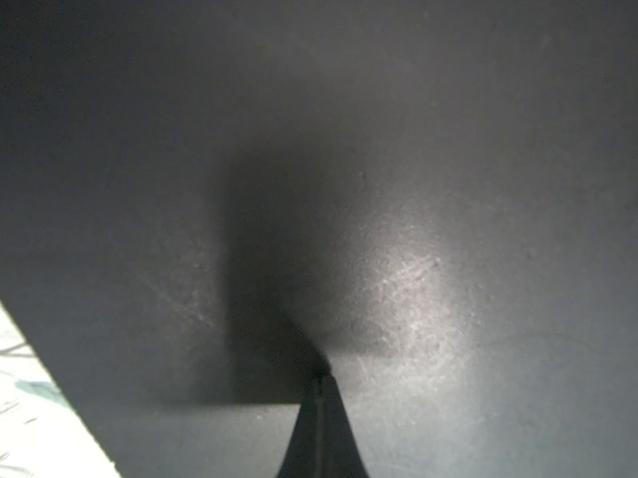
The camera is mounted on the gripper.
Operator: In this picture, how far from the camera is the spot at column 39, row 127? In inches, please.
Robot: 2.6 inches
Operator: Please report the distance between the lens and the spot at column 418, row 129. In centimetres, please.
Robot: 7.1 centimetres
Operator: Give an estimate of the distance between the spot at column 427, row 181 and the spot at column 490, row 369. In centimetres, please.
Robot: 7.2 centimetres
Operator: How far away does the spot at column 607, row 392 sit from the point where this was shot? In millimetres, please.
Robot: 106 millimetres
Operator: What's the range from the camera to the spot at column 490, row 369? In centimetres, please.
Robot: 9.8 centimetres
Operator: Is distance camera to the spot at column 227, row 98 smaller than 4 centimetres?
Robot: Nope
